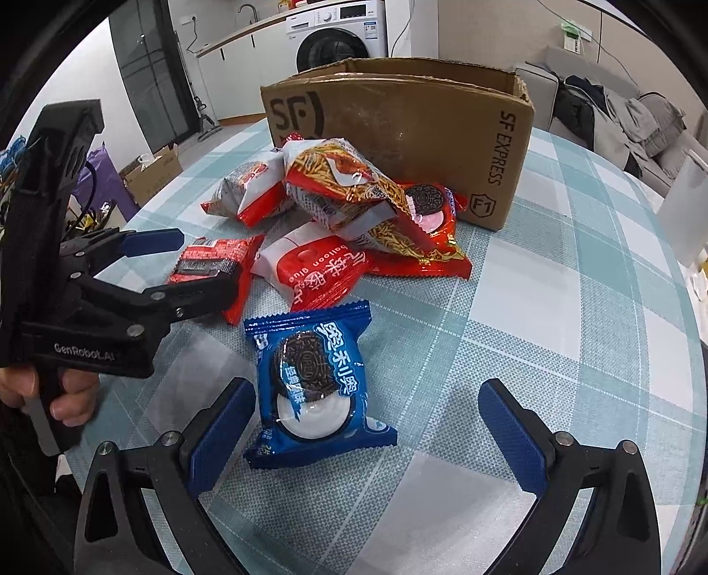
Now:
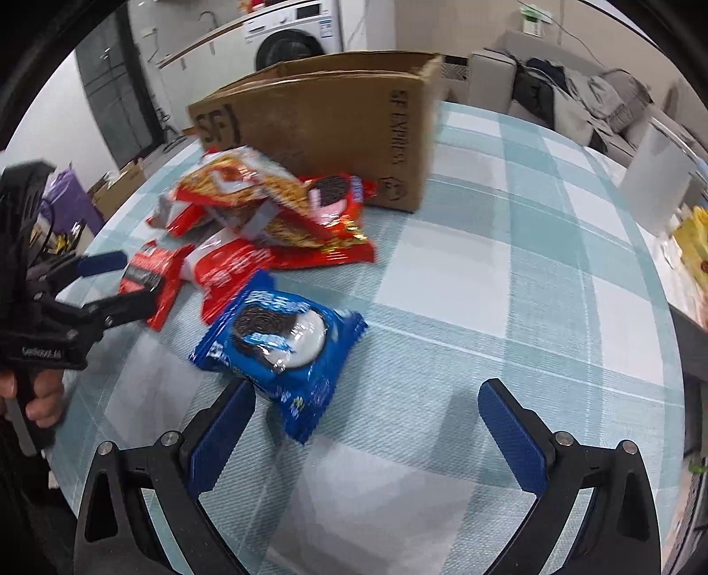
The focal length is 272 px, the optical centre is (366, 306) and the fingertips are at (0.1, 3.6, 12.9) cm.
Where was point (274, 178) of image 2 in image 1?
[383, 178]
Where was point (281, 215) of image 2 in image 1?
[394, 219]
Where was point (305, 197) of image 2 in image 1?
[408, 204]
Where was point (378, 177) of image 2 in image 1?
[471, 192]
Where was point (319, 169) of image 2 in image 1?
[410, 175]
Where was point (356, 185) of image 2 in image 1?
[450, 197]
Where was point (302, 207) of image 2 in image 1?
[409, 213]
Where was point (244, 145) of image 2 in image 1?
[340, 137]
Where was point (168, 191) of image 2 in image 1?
[237, 175]
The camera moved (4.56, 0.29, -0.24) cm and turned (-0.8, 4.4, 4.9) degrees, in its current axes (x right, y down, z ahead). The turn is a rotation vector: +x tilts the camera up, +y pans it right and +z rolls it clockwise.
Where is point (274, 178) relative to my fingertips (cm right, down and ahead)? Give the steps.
Same point in image 1: (383, 178)
Lens distortion: too large to triangulate
Estimated depth ≈ 13.7 cm
Right of the camera ≈ -5.3 cm
Down from the camera ≈ -7.3 cm
Offset = (right, down, depth) - fingertips = (-5.3, -7.3, 13.7) - (0.1, 3.6, 12.9) = (-5.4, -10.9, 0.8) cm
Would the fingertips close on that exact spot? no
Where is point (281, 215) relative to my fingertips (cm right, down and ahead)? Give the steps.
Same point in image 1: (394, 219)
Lens distortion: too large to triangulate
Estimated depth ≈ 13.7 cm
Right of the camera ≈ -4.7 cm
Down from the camera ≈ -4.9 cm
Offset = (right, down, depth) - fingertips = (-4.7, -4.9, 13.7) - (0.1, 3.6, 12.9) = (-4.8, -8.5, 0.8) cm
Would the fingertips close on that exact spot? no
